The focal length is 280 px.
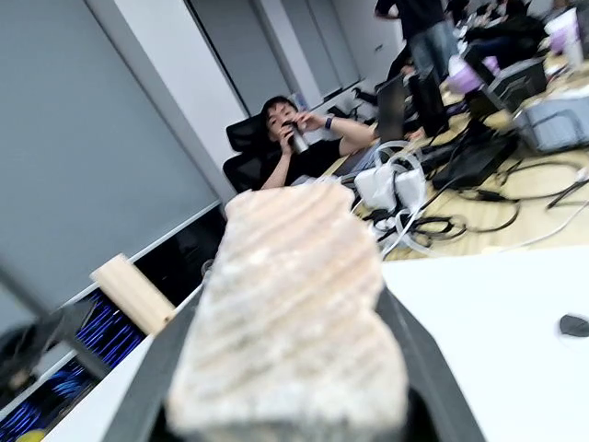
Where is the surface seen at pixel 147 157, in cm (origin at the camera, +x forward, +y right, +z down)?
(153.7, -80.2, -43.7)

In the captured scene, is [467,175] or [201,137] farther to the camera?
[201,137]

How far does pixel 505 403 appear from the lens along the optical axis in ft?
0.744

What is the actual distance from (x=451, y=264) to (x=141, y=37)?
69.71 inches

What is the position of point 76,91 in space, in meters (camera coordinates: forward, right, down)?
(1.325, -1.033, -0.694)

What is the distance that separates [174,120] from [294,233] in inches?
70.48

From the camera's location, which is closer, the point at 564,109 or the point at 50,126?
the point at 564,109

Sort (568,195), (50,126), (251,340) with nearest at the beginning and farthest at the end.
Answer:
(251,340)
(568,195)
(50,126)

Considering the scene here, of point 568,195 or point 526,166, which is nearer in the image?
point 568,195

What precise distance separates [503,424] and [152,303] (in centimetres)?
56.3

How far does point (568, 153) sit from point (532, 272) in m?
0.342

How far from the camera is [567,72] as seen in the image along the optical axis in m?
0.891

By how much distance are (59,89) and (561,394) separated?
185.4 cm

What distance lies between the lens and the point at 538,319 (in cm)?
27.2

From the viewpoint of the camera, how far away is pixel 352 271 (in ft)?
0.245

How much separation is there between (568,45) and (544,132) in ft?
2.358

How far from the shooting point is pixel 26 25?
3.917 ft

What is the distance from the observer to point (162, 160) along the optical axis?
1595 mm

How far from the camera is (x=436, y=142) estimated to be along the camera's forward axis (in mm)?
894

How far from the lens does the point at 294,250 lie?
75 mm

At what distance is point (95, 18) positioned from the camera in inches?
55.35

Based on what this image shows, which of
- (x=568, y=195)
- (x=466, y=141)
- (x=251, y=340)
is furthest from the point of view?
(x=466, y=141)

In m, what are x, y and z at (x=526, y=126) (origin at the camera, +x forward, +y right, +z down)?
(0.554, 0.463, -0.220)
